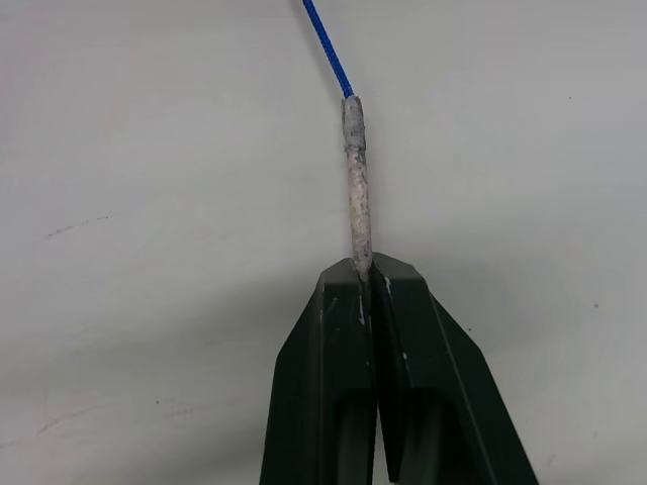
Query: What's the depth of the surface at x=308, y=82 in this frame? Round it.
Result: around 4 inches
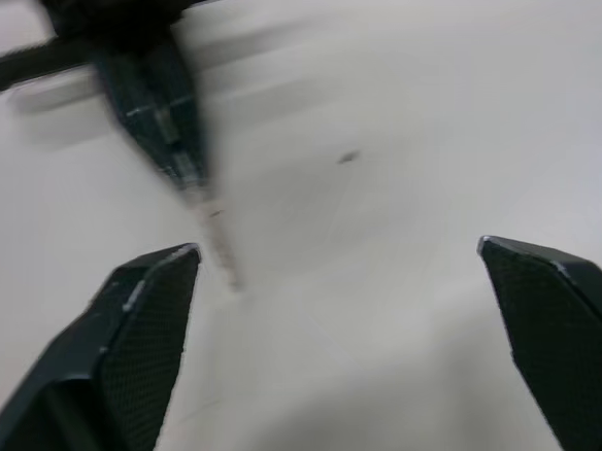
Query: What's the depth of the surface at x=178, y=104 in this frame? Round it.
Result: around 6 inches
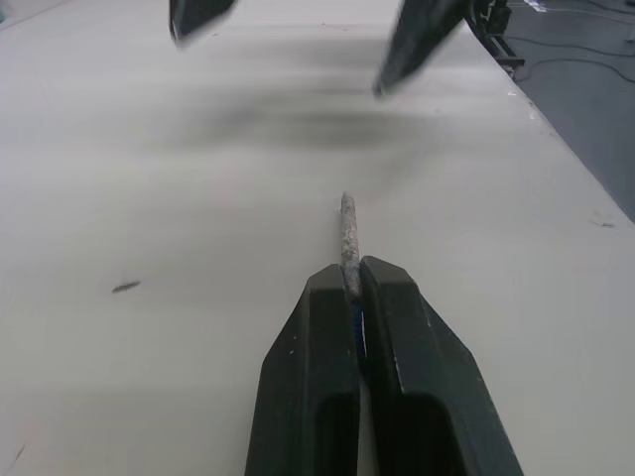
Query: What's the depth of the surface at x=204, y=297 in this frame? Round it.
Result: around 4 inches
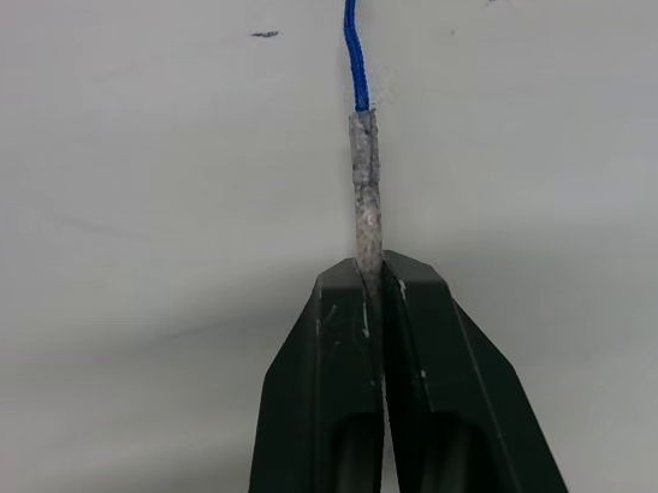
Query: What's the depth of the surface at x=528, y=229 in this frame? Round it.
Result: around 4 inches
